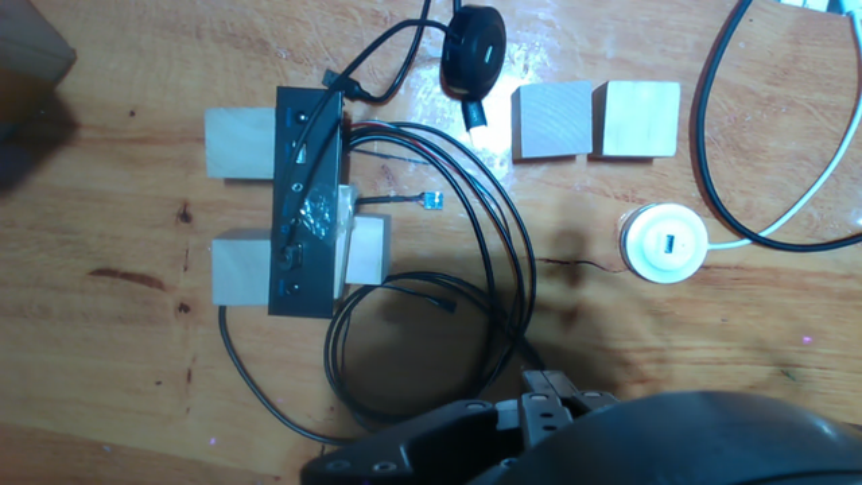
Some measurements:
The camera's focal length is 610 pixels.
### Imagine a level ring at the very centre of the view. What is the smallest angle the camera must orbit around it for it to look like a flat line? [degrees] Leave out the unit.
83

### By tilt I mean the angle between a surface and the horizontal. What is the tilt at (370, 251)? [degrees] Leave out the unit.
4

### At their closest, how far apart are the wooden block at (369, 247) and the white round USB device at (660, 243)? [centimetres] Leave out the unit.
17.3

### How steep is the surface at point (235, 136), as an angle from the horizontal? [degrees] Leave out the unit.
2

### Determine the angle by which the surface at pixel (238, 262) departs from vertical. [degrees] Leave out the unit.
87

